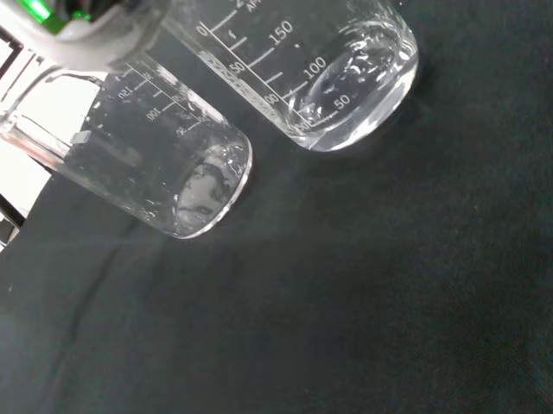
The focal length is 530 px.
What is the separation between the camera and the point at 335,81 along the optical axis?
0.186 meters

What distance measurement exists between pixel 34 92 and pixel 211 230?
93mm

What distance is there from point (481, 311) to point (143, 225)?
211 mm

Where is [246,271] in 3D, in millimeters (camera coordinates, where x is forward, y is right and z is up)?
(210, -13, -25)

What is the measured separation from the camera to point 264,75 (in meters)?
0.182

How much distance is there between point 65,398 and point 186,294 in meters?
0.086

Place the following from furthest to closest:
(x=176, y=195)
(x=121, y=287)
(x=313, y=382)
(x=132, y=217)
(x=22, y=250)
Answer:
(x=22, y=250)
(x=132, y=217)
(x=121, y=287)
(x=176, y=195)
(x=313, y=382)

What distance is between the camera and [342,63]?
0.603ft

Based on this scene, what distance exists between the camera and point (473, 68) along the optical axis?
0.181 meters

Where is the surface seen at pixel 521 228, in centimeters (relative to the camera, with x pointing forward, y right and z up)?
(13.7, 6.2, -0.6)

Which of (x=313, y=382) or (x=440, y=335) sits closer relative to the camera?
(x=440, y=335)

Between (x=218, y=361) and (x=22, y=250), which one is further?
(x=22, y=250)

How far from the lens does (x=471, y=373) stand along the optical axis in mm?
127

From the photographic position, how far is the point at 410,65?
19.5cm

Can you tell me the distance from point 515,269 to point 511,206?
19 mm

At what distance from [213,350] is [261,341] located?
0.025 meters

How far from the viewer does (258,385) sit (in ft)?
0.565

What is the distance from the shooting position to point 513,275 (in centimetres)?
13.2

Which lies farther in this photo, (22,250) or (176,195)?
(22,250)

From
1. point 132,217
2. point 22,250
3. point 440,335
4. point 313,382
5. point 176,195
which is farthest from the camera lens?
point 22,250

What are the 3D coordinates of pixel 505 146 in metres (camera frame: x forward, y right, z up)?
(0.155, 0.066, 0.018)

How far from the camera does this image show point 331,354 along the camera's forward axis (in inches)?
6.25

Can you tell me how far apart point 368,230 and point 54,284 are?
250 millimetres
